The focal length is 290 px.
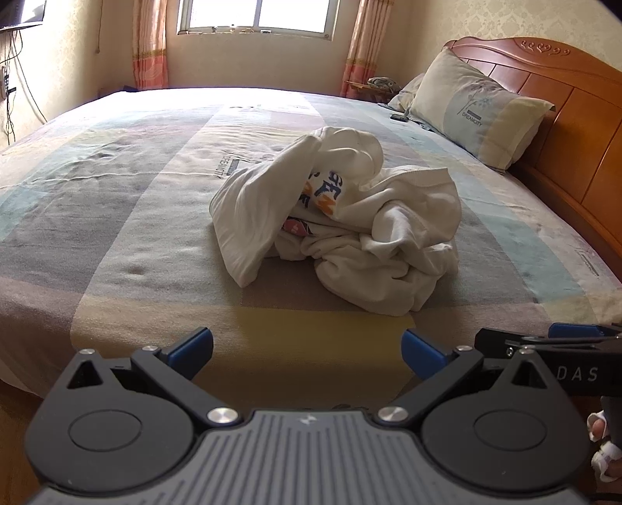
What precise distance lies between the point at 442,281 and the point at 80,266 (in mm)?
425

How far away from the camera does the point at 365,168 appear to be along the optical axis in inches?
10.99

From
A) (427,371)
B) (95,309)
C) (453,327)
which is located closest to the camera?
(427,371)

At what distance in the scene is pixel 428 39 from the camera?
5.364 ft

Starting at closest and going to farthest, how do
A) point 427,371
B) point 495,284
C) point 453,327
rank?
point 427,371 < point 453,327 < point 495,284

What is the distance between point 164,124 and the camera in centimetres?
67.0

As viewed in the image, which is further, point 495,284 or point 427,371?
point 495,284

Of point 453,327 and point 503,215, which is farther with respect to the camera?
point 503,215

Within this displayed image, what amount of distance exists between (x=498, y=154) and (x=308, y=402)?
3.248 ft

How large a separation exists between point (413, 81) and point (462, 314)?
1.72 m

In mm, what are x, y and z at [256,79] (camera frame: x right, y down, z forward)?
(-454, -1620, 2164)

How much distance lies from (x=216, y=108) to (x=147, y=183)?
0.59 m

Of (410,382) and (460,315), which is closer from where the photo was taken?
(410,382)

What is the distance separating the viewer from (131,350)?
0.21 meters

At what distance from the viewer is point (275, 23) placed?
6.301 feet

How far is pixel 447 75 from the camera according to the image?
930mm

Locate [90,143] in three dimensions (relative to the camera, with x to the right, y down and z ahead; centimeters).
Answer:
(-55.9, -30.8, 54.3)

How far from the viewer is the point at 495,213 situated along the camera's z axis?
520 millimetres

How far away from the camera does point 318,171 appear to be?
10.23 inches

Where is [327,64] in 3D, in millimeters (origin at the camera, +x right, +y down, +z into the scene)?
(175, -1760, 2136)

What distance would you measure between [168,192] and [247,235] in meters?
0.21

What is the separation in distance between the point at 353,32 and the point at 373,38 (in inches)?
8.18

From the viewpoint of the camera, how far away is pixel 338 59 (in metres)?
2.11
